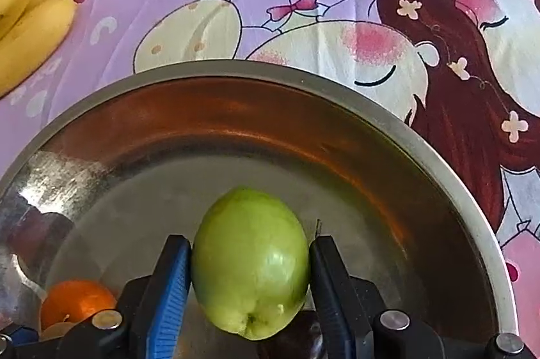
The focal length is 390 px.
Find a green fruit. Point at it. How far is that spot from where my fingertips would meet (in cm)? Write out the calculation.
Where the fingertips would meet: pixel (248, 250), depth ≈ 12.9 cm
Green fruit: pixel (249, 260), depth ≈ 10.2 cm
Forward = object depth - fingertip depth = 10.2 - 12.9 = -2.7 cm
Right of the fingertips ≈ 0.0 cm
Down from the fingertips ≈ -0.5 cm
Straight-line distance = √(forward² + right² + down²) = √((-2.7)² + 0.0² + (-0.5)²) = 2.7 cm
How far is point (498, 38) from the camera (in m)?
0.156
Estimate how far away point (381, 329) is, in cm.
7.5
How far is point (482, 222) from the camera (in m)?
0.108
